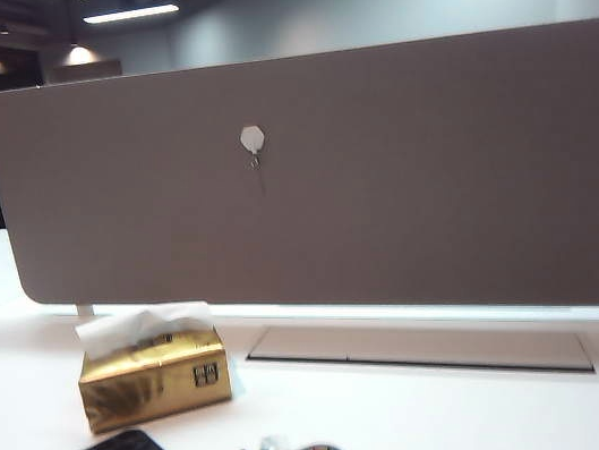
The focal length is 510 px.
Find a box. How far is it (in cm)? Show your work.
Location: (173, 373)
Edge pixels: (82, 396), (225, 358)
Apparent size = √((225 - 82)² + (396 - 358)²) = 148 px
Real size ≈ 13.3 cm
Distance = focal length · real size / apparent size = 510 · 13.3 / 148 = 45.8 cm
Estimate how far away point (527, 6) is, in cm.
353.6
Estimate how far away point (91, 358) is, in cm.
49.8
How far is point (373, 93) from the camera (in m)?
0.599
